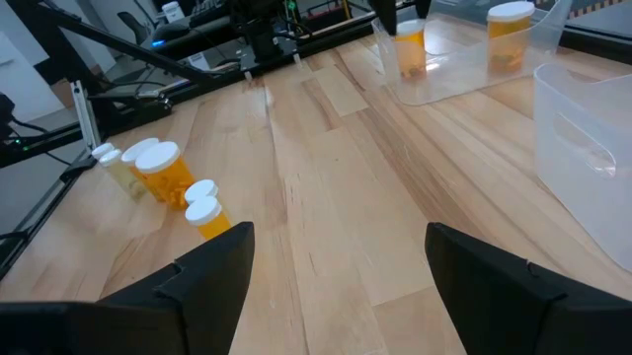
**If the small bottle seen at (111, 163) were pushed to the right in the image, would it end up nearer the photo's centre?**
yes

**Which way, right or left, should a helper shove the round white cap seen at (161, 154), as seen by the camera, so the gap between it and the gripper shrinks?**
right

